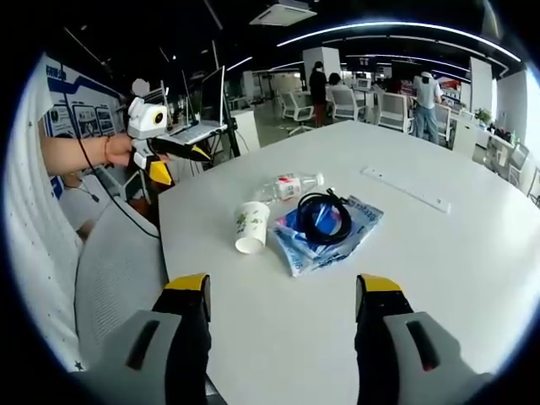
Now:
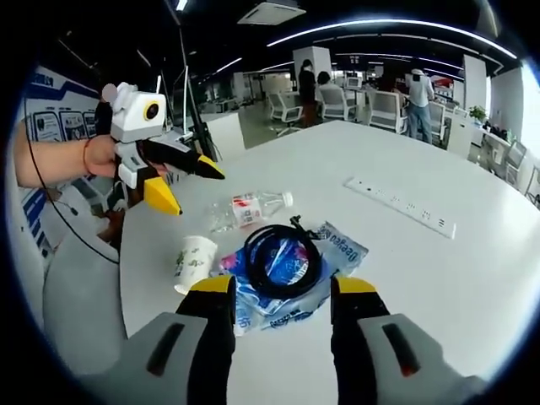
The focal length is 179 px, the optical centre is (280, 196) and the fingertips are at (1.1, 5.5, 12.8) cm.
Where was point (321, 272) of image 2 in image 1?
[351, 228]
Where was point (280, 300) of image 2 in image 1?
[325, 246]
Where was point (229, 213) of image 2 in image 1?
[276, 188]
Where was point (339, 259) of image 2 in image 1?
[363, 220]
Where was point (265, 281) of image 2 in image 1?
[313, 232]
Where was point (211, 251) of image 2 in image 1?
[266, 213]
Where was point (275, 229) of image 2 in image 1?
[317, 196]
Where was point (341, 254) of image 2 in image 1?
[364, 216]
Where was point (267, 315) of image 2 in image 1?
[315, 258]
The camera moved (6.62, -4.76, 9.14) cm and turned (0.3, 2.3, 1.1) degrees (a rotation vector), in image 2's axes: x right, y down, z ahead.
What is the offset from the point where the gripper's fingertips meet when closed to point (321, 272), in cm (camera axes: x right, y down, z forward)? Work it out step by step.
Same point in image 1: (351, 228)
Lens distortion: too large to triangulate
Depth by eye ≈ 23.1 cm
Right of the camera ≈ 5.9 cm
Down from the camera ≈ 10.8 cm
From the fingertips = (right, down, depth) - fingertips = (5.9, 10.8, 23.1) - (1.1, 5.5, 12.8) = (4.8, 5.3, 10.3) cm
Between the fingers? no
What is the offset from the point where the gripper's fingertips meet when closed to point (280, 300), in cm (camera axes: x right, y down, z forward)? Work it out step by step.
Same point in image 1: (325, 246)
Lens distortion: too large to triangulate
Depth by eye ≈ 20.1 cm
Right of the camera ≈ 0.1 cm
Down from the camera ≈ 13.4 cm
From the fingertips = (right, down, depth) - fingertips = (0.1, 13.4, 20.1) - (1.1, 5.5, 12.8) = (-1.0, 7.9, 7.3) cm
Between the fingers? no
